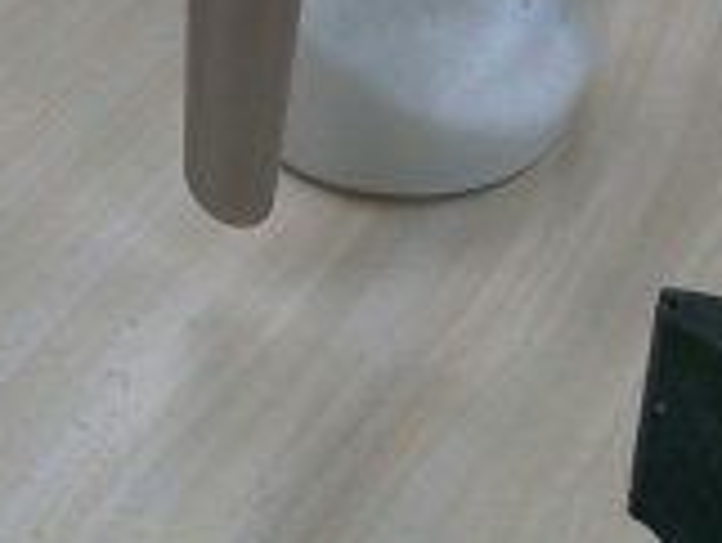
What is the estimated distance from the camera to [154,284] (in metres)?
0.187

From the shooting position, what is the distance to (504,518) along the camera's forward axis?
0.168m

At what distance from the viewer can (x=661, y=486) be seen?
97mm

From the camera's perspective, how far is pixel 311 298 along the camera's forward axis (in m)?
0.190

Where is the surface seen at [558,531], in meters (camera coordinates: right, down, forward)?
(0.031, 0.043, 0.168)

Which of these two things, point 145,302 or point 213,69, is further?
point 145,302

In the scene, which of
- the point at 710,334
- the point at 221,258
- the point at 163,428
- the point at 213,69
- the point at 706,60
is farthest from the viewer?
the point at 706,60

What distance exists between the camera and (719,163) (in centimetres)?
22.4

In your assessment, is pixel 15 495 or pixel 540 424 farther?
pixel 540 424

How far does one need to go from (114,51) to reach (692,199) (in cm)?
13.2

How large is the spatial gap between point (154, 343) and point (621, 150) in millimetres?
111

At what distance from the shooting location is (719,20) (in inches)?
10.03

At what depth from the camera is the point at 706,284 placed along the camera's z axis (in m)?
0.204

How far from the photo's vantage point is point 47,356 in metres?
0.174

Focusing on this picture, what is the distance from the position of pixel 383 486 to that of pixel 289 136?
73mm

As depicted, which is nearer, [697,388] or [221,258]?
[697,388]

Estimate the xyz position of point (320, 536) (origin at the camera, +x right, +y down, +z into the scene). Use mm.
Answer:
(-7, 44, 161)

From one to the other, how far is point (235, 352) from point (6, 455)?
1.79 inches

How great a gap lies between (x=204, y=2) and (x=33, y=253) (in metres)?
0.076

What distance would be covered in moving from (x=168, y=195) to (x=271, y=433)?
59mm

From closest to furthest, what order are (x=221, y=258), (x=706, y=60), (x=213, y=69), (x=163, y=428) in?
(x=213, y=69) < (x=163, y=428) < (x=221, y=258) < (x=706, y=60)

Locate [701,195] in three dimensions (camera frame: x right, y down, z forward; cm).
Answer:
(7.0, -1.6, 21.8)

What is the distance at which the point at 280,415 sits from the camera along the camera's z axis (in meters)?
0.174
